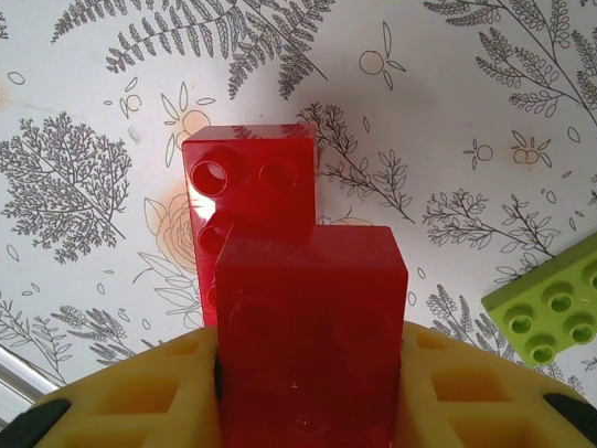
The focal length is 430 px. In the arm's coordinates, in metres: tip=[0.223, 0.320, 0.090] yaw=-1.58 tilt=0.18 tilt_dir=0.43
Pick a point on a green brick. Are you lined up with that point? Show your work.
Green brick: at (590, 288)
Spot straight below the gripper: (304, 346)
Offset right in the image ~ 0.098 m
Offset up in the image ~ -0.021 m, after correcting for the viewing angle (in raw pixels, the point is above the landing spot)
Image right, in the arm's axes = (cos(yaw), sin(yaw)) = (cos(-1.58), sin(-1.58)) = (-0.009, -1.000)
Image up, in the arm's axes = (-sin(yaw), cos(yaw)) = (1.000, -0.009)
Move = offset right * image right + offset up * image up = 0.098 * (-0.009, -1.000) + (-0.021) * (1.000, -0.009) = (-0.022, -0.098) m
New position = tip + move = (0.223, 0.320) + (-0.022, -0.098) = (0.201, 0.222) m
Distance to move = sqrt((-0.022)**2 + (-0.098)**2) = 0.100 m
Lined up (within 0.02 m)? 0.100 >= 0.02, so no
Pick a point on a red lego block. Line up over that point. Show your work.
Red lego block: at (311, 296)
Spot straight below the gripper: (304, 346)
Offset right in the image ~ 0.002 m
Offset up in the image ~ 0.018 m
Image right, in the arm's axes = (cos(yaw), sin(yaw)) = (cos(-1.58), sin(-1.58)) = (-0.009, -1.000)
Image up, in the arm's axes = (-sin(yaw), cos(yaw)) = (1.000, -0.009)
Move = offset right * image right + offset up * image up = 0.002 * (-0.009, -1.000) + 0.018 * (1.000, -0.009) = (0.018, -0.002) m
New position = tip + move = (0.223, 0.320) + (0.018, -0.002) = (0.241, 0.318) m
Distance to move = sqrt(0.018**2 + (-0.002)**2) = 0.018 m
Lined up before moving (within 0.02 m)? 0.018 < 0.02, so yes
